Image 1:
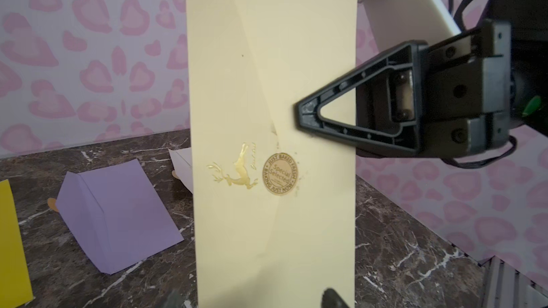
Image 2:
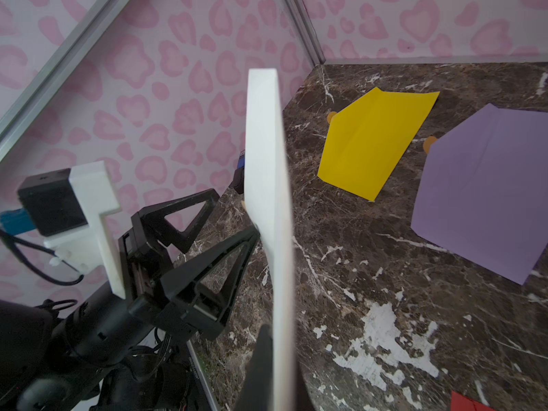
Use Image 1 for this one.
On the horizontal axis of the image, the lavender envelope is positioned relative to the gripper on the left.
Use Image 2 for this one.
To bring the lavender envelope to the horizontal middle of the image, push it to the left.
